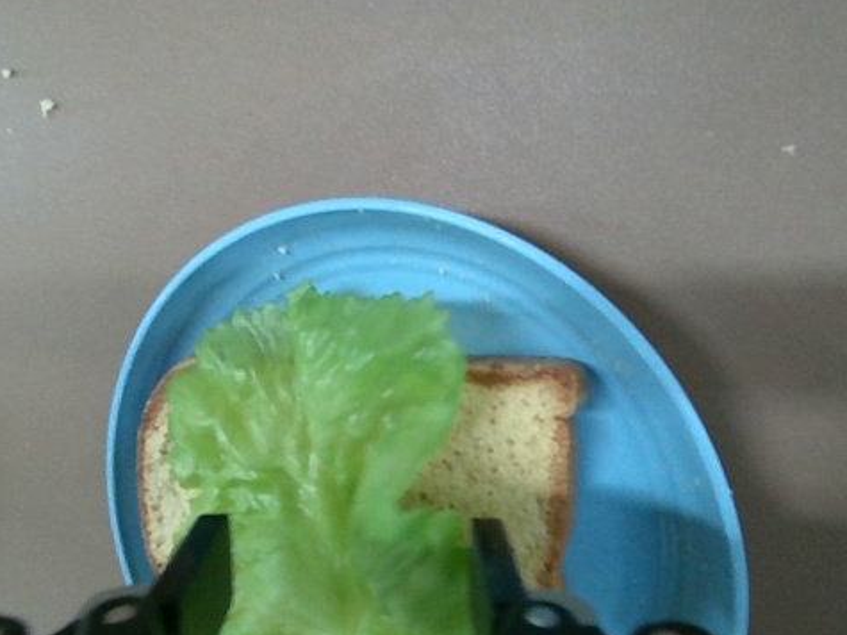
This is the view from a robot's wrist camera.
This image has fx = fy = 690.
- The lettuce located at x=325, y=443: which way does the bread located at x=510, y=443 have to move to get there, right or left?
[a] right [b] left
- b
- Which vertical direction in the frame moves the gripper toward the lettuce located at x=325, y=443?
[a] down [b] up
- b
